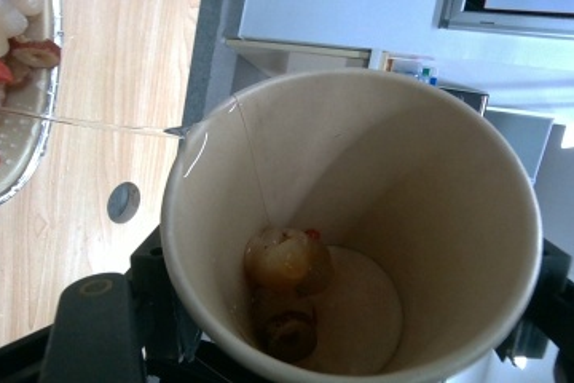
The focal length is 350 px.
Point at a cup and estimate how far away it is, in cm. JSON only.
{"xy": [412, 168], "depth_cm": 10.4}
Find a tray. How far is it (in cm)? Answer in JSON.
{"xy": [13, 179], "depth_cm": 16.1}
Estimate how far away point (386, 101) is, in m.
0.094
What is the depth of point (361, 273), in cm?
14.2
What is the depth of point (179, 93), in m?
0.453
